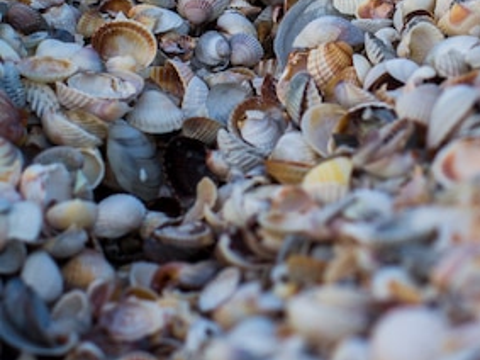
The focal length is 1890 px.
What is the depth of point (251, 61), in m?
0.64
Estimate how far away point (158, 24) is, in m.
0.64
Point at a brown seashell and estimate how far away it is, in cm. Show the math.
Pixel: (126, 45)
Edge pixels: (92, 36), (156, 53)
Apparent size = sqrt((156 - 92)^2 + (53 - 36)^2) = 66 px
Actual size ≈ 2.2 cm
Distance from the camera = focal length * actual size / apparent size = 1890 * 2.2 / 66 = 63.0 cm
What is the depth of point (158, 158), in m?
0.59
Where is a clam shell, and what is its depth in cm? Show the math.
Pixel: (134, 160)
Edge pixels: (116, 121), (151, 199)
Apparent size = sqrt((151 - 116)^2 + (199 - 121)^2) = 85 px
Actual size ≈ 2.6 cm
Distance from the camera = focal length * actual size / apparent size = 1890 * 2.6 / 85 = 57.8 cm
